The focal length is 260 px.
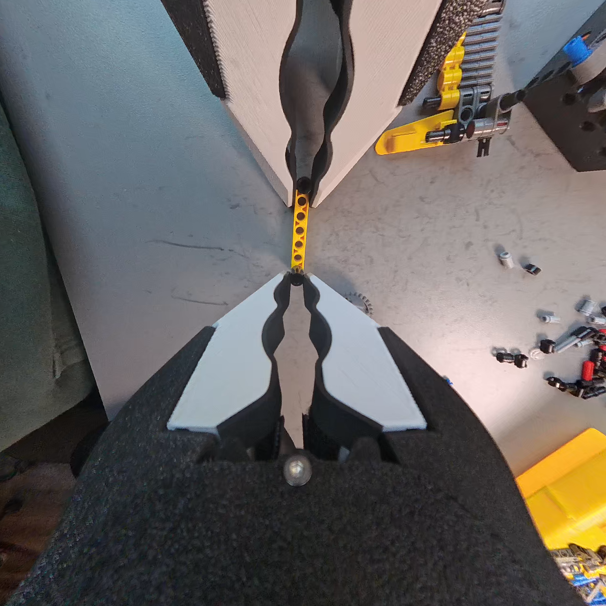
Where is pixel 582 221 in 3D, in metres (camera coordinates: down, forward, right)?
(-0.049, 0.156, 0.166)

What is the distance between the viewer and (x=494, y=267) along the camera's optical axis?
16.7 centimetres

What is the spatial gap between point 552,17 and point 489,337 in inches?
6.71

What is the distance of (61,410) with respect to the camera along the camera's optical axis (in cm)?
19.5

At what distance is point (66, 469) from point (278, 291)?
1925 millimetres

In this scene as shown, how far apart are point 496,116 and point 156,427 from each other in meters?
0.173

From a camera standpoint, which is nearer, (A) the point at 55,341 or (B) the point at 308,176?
(B) the point at 308,176

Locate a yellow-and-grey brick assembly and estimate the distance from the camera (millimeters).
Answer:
(457,120), 129 millimeters

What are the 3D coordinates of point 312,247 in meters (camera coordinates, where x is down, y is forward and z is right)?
(-0.035, 0.162, 0.006)

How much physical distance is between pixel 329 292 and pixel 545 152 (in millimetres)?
145

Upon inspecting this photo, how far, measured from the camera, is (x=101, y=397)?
207 mm

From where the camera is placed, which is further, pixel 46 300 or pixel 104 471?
pixel 46 300

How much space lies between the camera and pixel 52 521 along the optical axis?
1.525 metres

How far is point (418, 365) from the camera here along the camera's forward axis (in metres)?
0.080

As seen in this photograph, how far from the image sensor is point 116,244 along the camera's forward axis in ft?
0.524

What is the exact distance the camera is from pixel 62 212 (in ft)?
0.499

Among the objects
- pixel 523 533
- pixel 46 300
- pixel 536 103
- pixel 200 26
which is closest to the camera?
pixel 523 533

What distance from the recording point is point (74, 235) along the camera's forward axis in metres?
0.157
